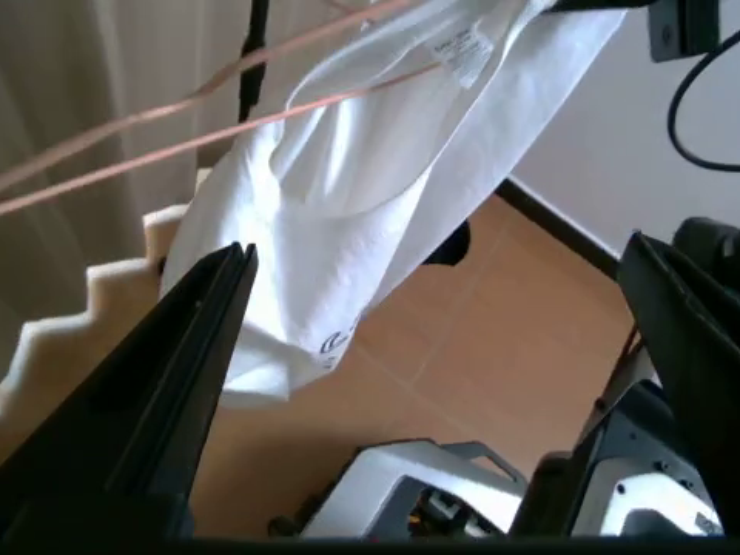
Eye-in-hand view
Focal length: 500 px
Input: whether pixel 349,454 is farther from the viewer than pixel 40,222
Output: yes
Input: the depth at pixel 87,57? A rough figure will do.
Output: about 75 centimeters
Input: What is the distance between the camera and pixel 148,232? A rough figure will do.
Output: about 123 centimeters
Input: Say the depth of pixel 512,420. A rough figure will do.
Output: about 140 centimeters
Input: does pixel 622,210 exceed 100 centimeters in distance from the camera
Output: yes
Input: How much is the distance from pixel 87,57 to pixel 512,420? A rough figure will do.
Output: about 127 centimeters
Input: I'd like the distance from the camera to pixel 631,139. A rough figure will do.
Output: about 144 centimeters
